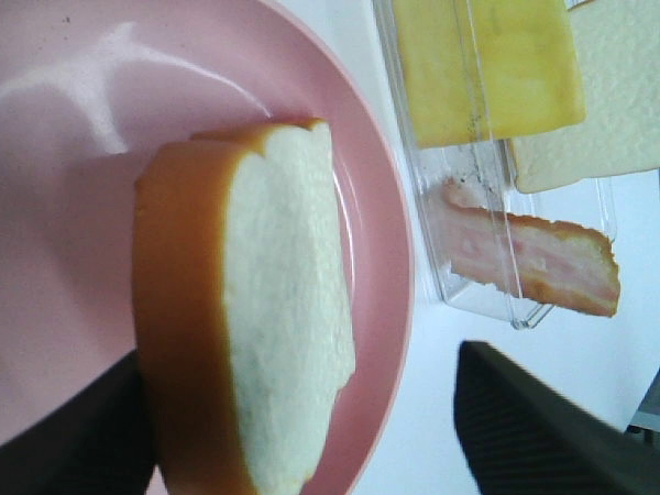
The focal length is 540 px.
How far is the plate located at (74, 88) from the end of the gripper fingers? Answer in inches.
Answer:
The fingertips are 4.5 in from the plate located at (74, 88).
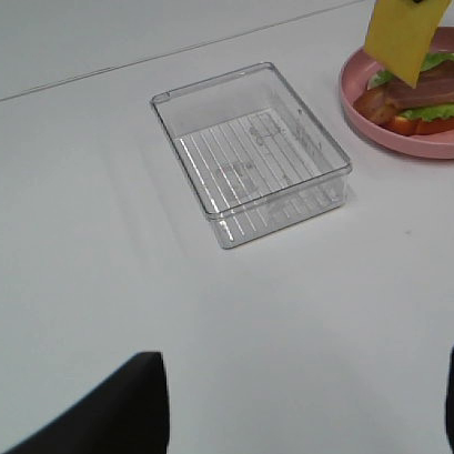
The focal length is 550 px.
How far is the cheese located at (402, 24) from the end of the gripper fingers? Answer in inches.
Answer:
The fingertips are 17.2 in from the cheese located at (402, 24).
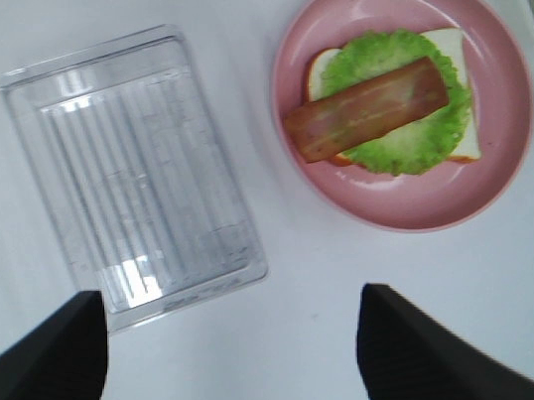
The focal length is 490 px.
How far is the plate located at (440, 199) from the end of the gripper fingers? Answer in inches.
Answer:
The fingertips are 13.0 in from the plate located at (440, 199).
